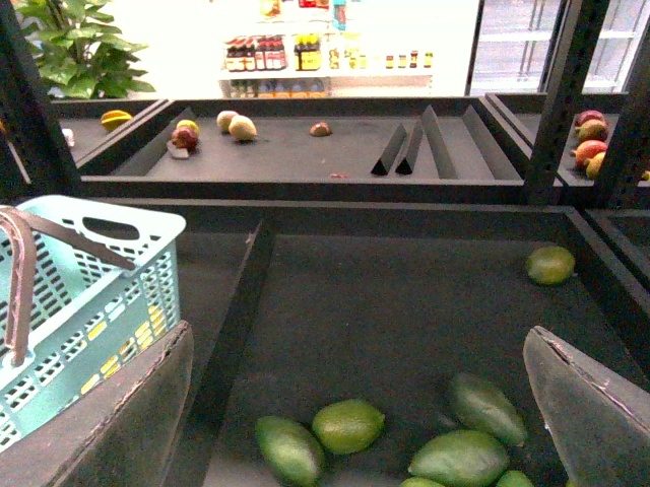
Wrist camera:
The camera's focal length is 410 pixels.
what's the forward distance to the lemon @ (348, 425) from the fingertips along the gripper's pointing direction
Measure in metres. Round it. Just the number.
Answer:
0.22
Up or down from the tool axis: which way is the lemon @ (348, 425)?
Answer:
down
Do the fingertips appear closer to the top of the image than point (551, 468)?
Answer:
yes
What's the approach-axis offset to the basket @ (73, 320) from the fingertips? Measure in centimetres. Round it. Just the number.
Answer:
21
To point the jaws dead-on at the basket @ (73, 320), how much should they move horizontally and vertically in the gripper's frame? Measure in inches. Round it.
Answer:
10 to the left, then 7 down
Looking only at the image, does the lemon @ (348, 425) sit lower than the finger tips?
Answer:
yes
